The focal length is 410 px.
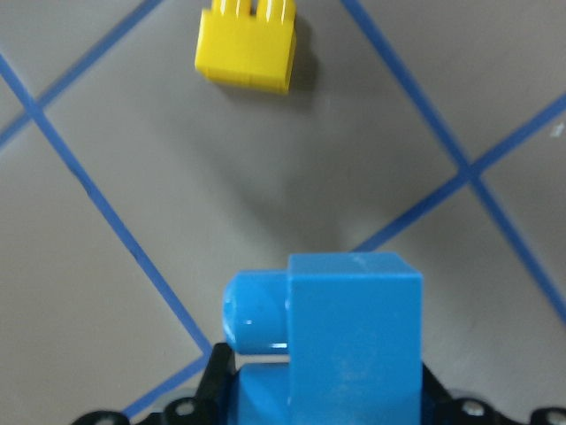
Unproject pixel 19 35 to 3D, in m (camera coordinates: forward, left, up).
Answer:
(0.313, 0.204, 0.137)

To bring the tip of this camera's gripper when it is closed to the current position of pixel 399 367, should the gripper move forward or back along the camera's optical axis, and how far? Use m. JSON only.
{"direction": "back", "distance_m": 0.044}

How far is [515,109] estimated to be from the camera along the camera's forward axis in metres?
0.284

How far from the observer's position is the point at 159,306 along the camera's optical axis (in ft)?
1.060

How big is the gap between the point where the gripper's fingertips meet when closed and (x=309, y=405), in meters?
0.043

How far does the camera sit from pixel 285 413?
0.122 m

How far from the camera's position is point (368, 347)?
115mm

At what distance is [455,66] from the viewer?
11.21 inches

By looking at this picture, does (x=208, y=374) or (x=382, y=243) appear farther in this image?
(x=382, y=243)

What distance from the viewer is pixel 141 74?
1.007 ft

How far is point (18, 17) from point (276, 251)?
267 millimetres

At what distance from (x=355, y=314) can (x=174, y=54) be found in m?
0.260

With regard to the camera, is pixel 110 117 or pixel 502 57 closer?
pixel 502 57

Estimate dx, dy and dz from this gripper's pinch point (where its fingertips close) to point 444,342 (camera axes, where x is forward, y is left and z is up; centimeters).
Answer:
(14.4, -10.6, -3.8)

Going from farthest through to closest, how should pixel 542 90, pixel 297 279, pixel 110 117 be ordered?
pixel 110 117 > pixel 542 90 > pixel 297 279

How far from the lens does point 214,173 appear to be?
309 millimetres

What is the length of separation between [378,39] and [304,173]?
0.351ft

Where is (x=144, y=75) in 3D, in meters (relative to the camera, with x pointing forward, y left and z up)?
(0.307, 0.105, 0.104)

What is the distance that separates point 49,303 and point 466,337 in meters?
0.327

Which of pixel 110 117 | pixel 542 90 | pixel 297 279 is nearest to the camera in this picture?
pixel 297 279

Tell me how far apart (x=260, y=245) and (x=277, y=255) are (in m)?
0.015

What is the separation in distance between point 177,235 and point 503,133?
0.815 feet

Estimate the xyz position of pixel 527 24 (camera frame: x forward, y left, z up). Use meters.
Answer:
(0.277, -0.165, 0.129)

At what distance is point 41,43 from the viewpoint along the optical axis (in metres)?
0.312

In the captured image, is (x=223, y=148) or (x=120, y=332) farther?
(x=120, y=332)

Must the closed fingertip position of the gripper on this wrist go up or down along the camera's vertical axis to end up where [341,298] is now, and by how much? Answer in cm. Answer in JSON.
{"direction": "up", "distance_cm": 3.4}

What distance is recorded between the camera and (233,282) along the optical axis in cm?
13.0
